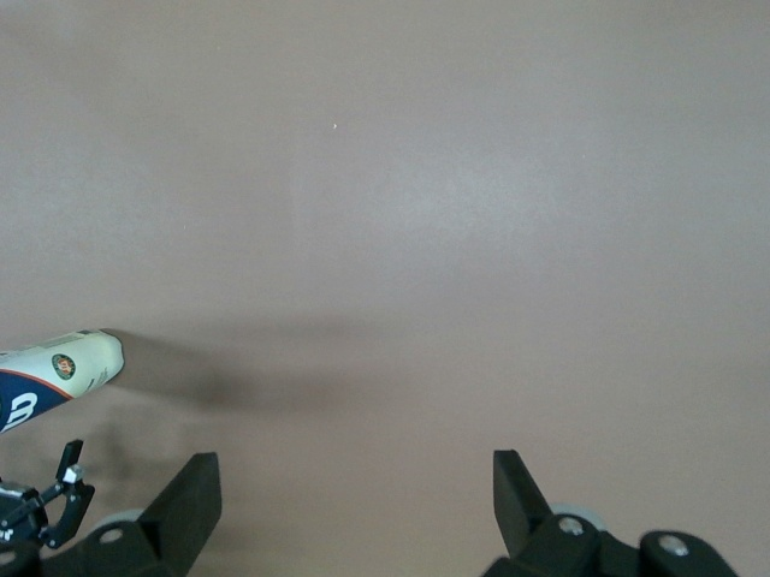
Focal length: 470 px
**Q: lateral offset of the can near (54,372) from the end effector's fingertips. Answer in centimeters. Format: JSON Positive means right.**
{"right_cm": -30.8}

**Along the tool's pointing axis, how far past the tip is the can near (54,372) in centimeters? Format: JSON**
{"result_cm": 28.0}

